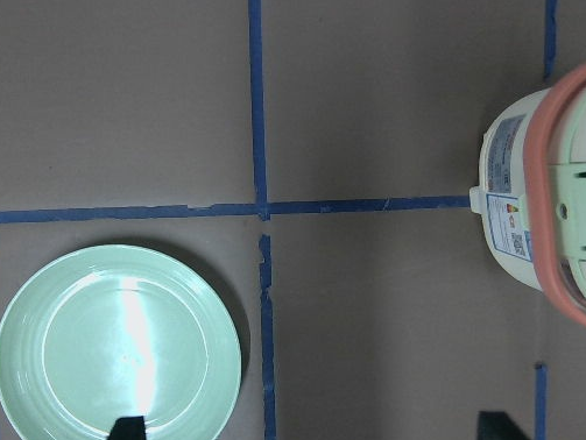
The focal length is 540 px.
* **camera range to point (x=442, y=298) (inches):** 18.9
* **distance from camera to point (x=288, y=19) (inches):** 17.8
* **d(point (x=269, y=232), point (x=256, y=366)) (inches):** 4.7
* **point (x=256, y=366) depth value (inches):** 18.7
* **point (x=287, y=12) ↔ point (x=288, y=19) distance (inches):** 0.2
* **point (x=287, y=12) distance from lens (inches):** 17.7
